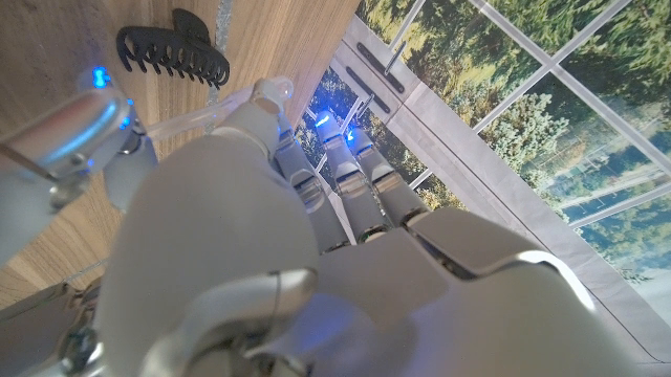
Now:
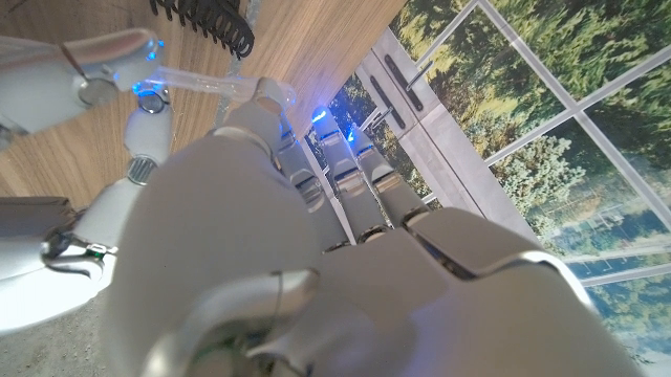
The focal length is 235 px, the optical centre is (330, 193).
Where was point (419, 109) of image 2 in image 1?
[401, 91]
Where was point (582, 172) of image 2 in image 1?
[565, 122]
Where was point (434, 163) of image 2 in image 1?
[424, 141]
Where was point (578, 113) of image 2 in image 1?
[554, 67]
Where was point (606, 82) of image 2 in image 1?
[576, 32]
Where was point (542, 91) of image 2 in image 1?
[517, 52]
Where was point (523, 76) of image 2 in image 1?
[497, 41]
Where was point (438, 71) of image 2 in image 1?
[413, 50]
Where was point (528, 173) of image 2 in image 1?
[516, 132]
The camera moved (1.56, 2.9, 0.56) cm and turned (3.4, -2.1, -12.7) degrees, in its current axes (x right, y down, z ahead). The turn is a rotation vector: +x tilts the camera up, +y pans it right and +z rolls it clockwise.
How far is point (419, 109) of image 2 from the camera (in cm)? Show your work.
Match in image 1: (401, 91)
Lens distortion: small, but non-square pixels can throw off triangulation
Depth ~ 43.3 cm
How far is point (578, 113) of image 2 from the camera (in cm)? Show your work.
Match in image 1: (554, 67)
Lens distortion: small, but non-square pixels can throw off triangulation
Depth ~ 30.0 cm
